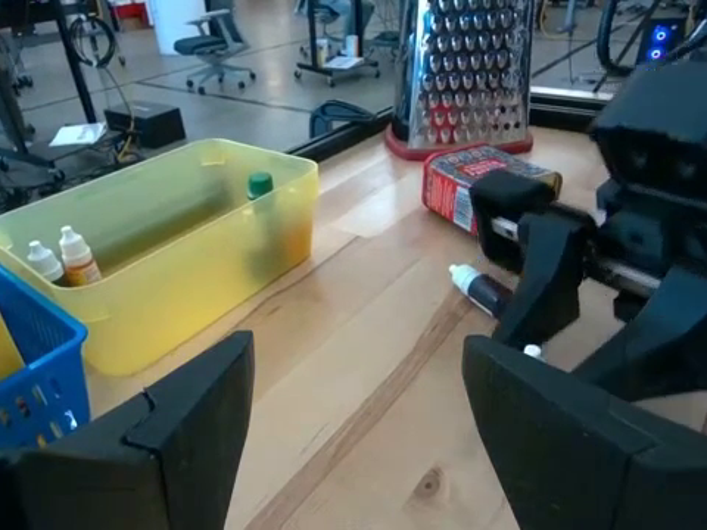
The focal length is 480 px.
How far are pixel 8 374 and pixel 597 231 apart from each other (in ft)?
0.878

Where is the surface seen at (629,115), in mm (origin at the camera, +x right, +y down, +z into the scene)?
(106, -57, 191)

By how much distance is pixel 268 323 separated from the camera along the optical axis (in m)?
0.290

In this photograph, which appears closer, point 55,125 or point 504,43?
point 504,43

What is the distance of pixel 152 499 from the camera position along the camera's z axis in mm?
55

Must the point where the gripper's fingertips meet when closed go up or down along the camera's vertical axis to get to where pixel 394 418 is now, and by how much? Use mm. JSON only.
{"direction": "down", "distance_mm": 53}

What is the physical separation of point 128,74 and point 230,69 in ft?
3.273

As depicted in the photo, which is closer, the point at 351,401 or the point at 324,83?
the point at 351,401

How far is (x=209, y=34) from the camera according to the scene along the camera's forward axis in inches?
154.70

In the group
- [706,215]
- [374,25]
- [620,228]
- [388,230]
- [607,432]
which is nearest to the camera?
[607,432]

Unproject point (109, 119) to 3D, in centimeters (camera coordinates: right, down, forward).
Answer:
(-163.3, -97.1, 306.7)

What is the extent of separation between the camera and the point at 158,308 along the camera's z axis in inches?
9.83

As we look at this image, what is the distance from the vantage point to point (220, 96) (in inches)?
150.95

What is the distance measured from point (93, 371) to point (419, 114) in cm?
38.1

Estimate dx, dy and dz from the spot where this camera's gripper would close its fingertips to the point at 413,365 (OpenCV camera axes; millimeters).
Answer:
(30, 34, 148)

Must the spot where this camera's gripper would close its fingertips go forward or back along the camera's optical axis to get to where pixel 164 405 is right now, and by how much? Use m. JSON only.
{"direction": "back", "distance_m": 0.041}

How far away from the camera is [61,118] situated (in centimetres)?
319.7

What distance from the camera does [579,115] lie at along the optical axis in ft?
1.828

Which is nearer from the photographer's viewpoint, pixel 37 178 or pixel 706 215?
pixel 706 215

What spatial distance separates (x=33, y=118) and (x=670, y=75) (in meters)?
3.980

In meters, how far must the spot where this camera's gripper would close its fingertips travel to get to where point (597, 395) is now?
0.049

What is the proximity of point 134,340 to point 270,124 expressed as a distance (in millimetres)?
3143

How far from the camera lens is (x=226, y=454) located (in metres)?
0.084

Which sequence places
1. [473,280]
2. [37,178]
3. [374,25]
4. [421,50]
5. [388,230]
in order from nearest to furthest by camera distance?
[473,280]
[388,230]
[421,50]
[37,178]
[374,25]

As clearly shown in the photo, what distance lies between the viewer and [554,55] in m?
4.248

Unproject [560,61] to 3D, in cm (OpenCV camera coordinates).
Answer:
(169.3, -167.9, 405.8)

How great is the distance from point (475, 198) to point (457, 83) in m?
0.245
